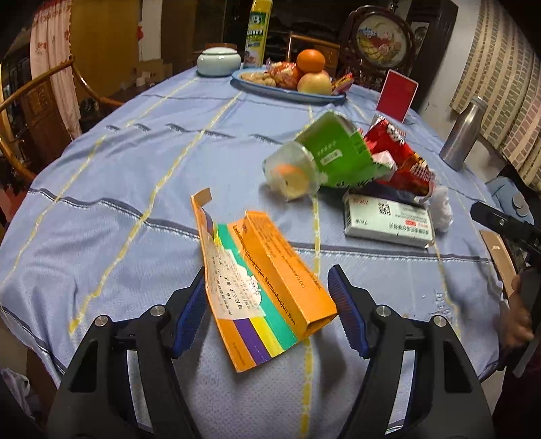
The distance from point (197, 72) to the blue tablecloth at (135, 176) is 54.1 cm.
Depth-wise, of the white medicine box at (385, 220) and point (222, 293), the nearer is point (222, 293).
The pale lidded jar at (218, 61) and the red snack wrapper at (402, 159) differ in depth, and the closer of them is the red snack wrapper.
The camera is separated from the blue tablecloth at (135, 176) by 19.1 cm.
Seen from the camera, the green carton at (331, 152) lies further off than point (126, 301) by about 6.0 cm.
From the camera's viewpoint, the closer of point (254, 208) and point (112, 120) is point (254, 208).
